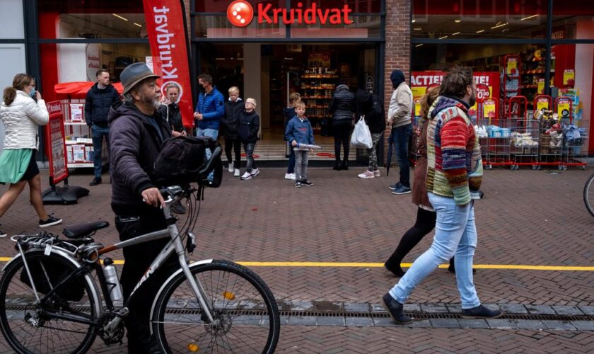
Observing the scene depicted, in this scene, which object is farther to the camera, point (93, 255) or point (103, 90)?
point (103, 90)

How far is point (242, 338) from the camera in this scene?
417 cm

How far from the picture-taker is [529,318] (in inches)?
204

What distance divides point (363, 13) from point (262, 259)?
7442mm

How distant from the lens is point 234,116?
464 inches

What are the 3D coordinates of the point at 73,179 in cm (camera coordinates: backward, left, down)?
(-1184, 400, 4)

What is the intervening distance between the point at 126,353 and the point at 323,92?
1318cm

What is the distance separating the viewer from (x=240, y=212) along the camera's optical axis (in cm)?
903

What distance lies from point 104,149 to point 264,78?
7295 millimetres

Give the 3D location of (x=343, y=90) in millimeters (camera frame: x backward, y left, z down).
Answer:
(-12602, -884, -1639)

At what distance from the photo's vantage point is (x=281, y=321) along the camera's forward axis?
16.8 feet

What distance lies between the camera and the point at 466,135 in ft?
15.7

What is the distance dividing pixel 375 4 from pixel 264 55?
535 centimetres

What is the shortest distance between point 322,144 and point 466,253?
36.2 ft

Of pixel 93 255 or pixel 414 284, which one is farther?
pixel 414 284

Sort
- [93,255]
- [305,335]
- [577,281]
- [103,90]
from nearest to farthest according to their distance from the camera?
[93,255] < [305,335] < [577,281] < [103,90]

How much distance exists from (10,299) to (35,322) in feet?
2.07

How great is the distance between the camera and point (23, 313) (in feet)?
16.1

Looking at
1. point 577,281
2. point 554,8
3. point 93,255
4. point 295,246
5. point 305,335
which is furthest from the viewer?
point 554,8

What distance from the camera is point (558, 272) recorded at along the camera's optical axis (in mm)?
6297

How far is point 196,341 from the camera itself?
13.4 feet

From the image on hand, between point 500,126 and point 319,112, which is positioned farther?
point 319,112

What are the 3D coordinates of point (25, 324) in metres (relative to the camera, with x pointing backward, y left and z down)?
(-4.41, 1.81, 0.98)
